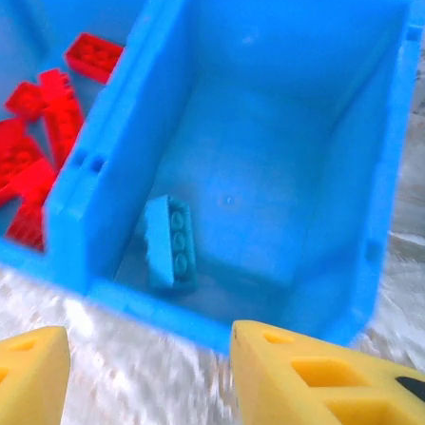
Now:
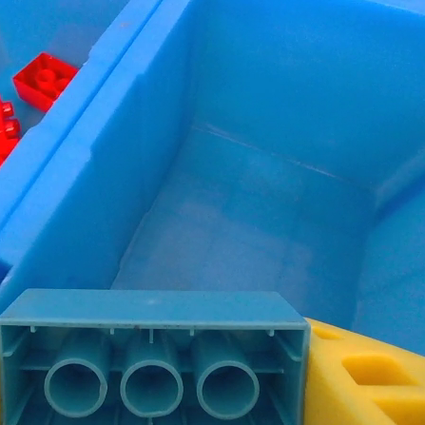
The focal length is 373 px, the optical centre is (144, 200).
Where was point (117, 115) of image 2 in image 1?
[147, 76]
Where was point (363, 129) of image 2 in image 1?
[315, 66]
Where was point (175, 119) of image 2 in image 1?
[183, 73]
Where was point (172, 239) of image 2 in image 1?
[188, 157]
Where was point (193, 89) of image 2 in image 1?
[194, 50]
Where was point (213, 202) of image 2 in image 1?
[215, 130]
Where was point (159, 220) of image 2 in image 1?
[178, 145]
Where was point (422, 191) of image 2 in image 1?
[353, 105]
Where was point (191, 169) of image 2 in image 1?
[198, 108]
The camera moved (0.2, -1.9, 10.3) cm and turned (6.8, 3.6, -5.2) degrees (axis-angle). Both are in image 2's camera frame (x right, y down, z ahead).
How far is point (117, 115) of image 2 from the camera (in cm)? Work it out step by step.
Match in image 1: (147, 76)
Lens distortion: small
Corrected for the turn = (147, 76) rotated by (-6.8, -3.6, 5.2) degrees = (133, 123)
Parallax in x = 133 - 117 = 16 px
Pixels from centre = 133 - 144 = -11 px
Depth = (focal length × move right - pixels from centre × move ahead) / parallax = (373 × 0.2 - (-11) × 10.3) / 16 = (74.6 - (-113.3)) / 16 = 187.9 / 16 = 11.7 cm
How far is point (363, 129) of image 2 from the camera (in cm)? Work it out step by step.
Match in image 1: (315, 66)
Lens distortion: small
Corrected for the turn = (315, 66) rotated by (-6.8, -3.6, 5.2) degrees = (291, 131)
Parallax in x = 291 - 363 = -72 px
Pixels from centre = 291 - 144 = 147 px
Depth = (focal length × move right - pixels from centre × move ahead) / parallax = (373 × 0.2 - 147 × 10.3) / (-72) = (74.6 - 1514.1) / (-72) = -1439.5 / (-72) = 20.0 cm
